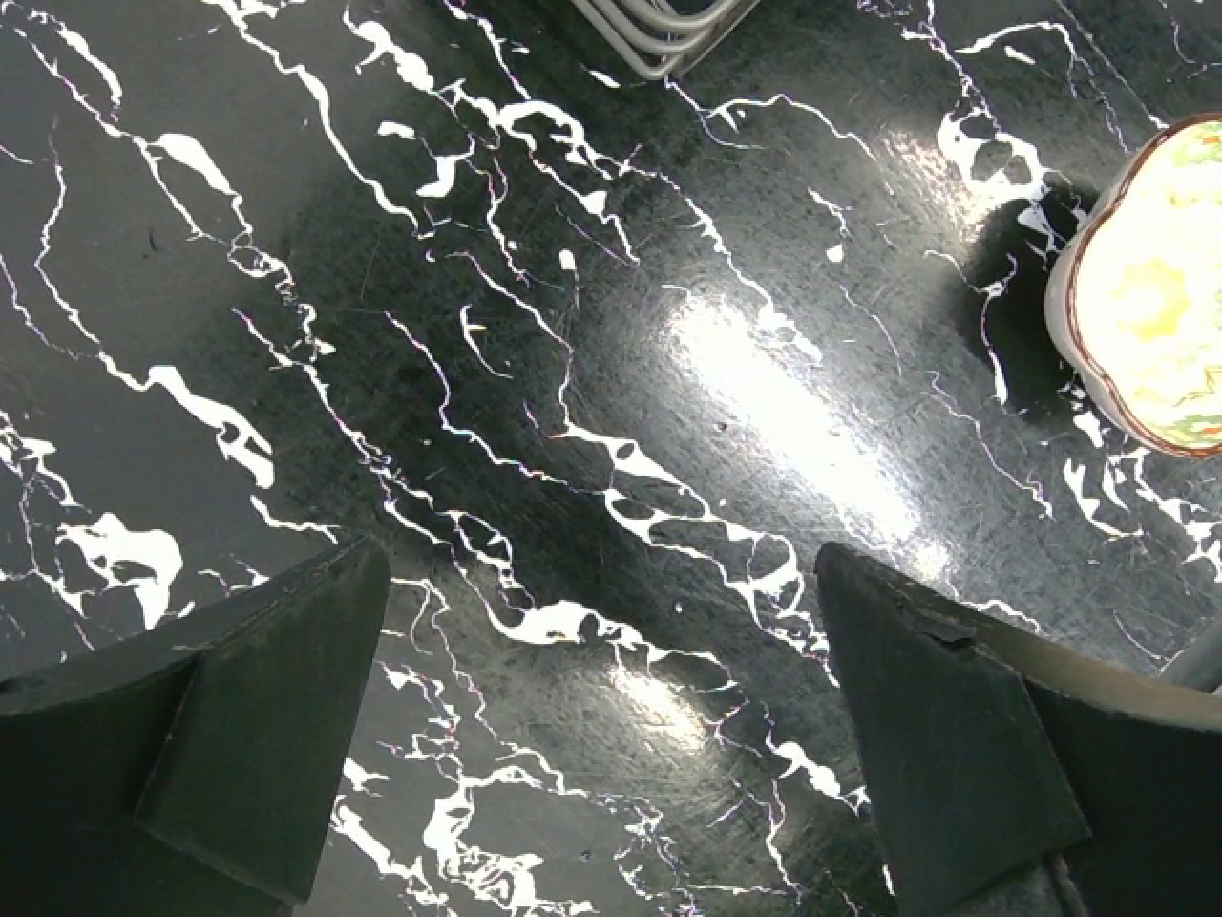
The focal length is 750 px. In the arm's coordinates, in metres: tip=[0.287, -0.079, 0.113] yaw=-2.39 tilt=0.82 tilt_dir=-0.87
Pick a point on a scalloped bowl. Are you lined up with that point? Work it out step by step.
Scalloped bowl: pixel (1135, 285)
Spot straight below the gripper: (588, 508)
Offset right in the picture ≈ 0.186 m
Offset up in the picture ≈ 0.078 m
Picture right, in the arm's axes = (cos(yaw), sin(yaw)) = (cos(-2.39), sin(-2.39)) = (-0.731, -0.683)
Picture up, in the arm's axes = (-sin(yaw), cos(yaw)) = (0.683, -0.731)
Move = offset right · picture right + offset up · picture up = 0.186 · (-0.731, -0.683) + 0.078 · (0.683, -0.731) = (-0.083, -0.184) m
Goal = tip + move = (0.287, -0.079) + (-0.083, -0.184) = (0.204, -0.263) m
Length of the move = √((-0.083)² + (-0.184)²) = 0.202 m
Lined up (within 0.02 m)? 0.202 ≥ 0.02, so no
